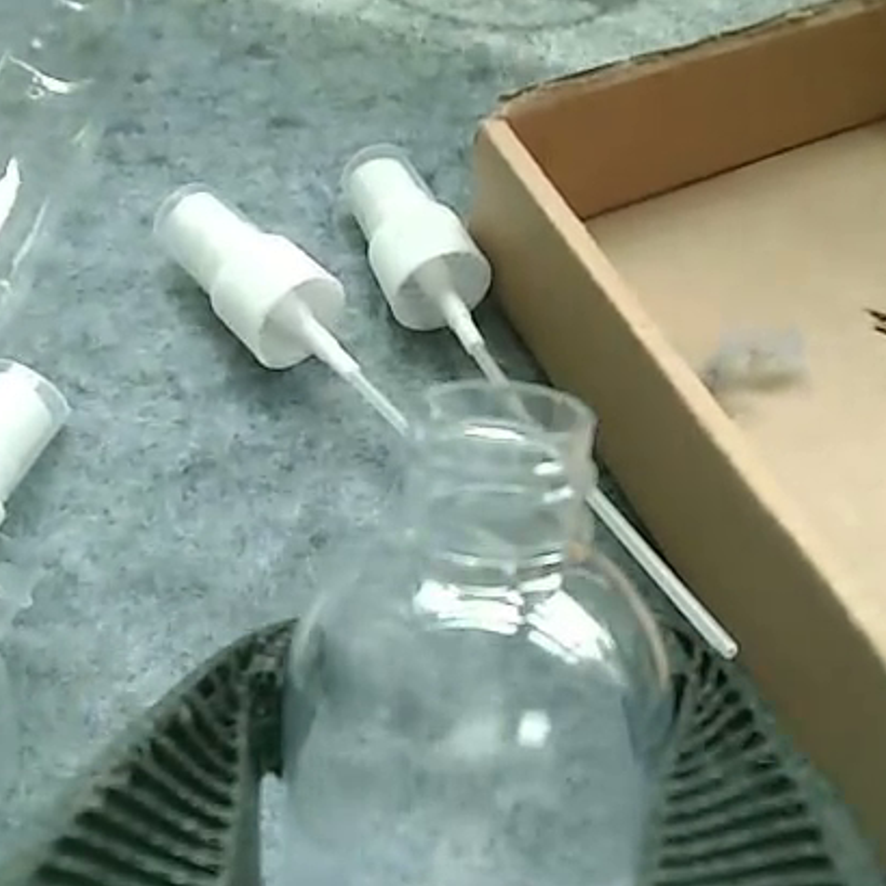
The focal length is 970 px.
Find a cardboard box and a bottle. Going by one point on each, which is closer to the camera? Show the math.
Cardboard box: at (865, 171), depth: about 24.9 cm
Bottle: at (476, 727), depth: about 10.3 cm
Compare the depths: 10.3 < 24.9
Closer: bottle
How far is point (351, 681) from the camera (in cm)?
10.6
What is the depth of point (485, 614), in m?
0.105
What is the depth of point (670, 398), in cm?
16.6
